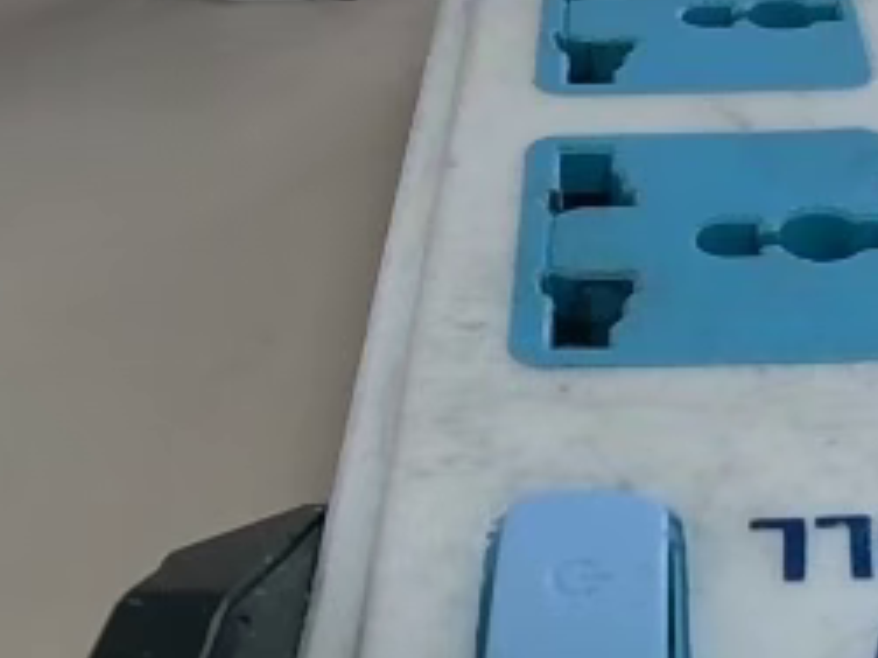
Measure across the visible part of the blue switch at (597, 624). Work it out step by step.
Physical size ≈ 1.1 cm
Edge pixels: (484, 624), (680, 624)
Apparent size = 680 - 484 = 196 px
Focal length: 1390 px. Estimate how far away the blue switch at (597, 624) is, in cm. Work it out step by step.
Distance from the camera = focal length * physical size / apparent size = 1390 * 1.1 / 196 = 7.8 cm
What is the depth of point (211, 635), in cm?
7.7
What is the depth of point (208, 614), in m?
0.079
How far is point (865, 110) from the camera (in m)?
0.128
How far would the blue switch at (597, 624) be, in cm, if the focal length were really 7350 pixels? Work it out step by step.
Distance from the camera = focal length * physical size / apparent size = 7350 * 1.1 / 196 = 41.3 cm
